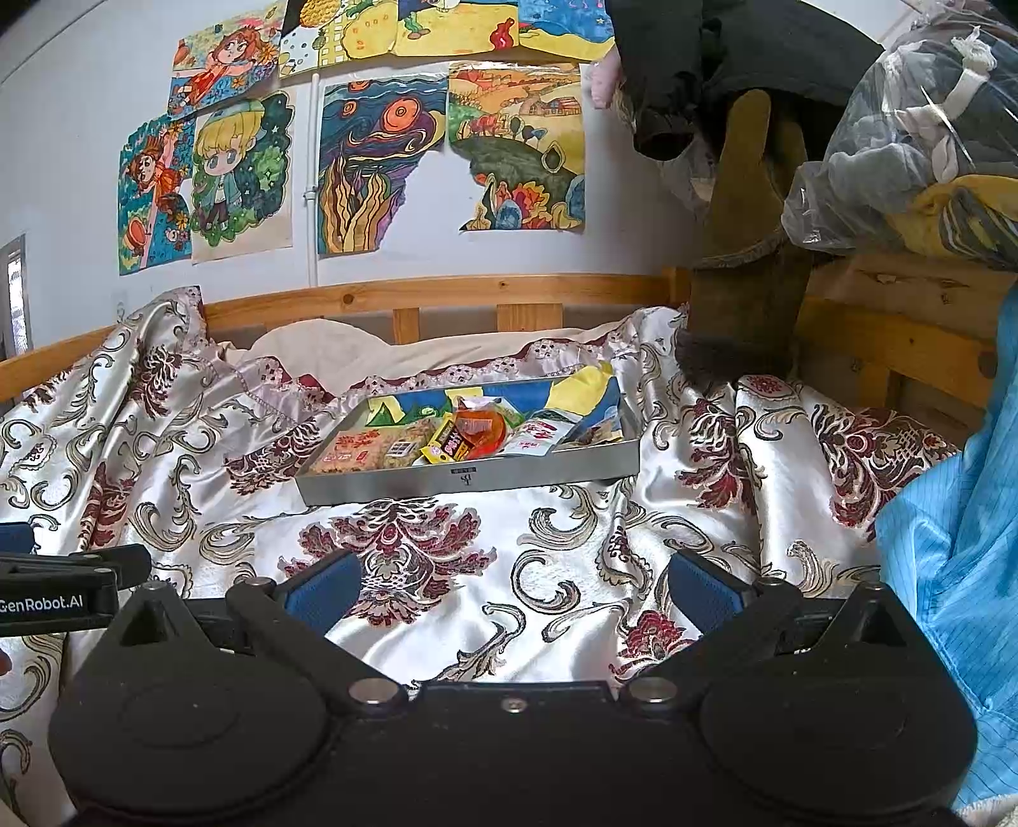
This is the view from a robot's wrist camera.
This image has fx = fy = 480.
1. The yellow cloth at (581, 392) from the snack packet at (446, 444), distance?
0.230 m
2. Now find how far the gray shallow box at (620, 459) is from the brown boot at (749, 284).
0.235 m
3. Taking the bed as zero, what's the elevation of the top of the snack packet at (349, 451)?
0.016 m
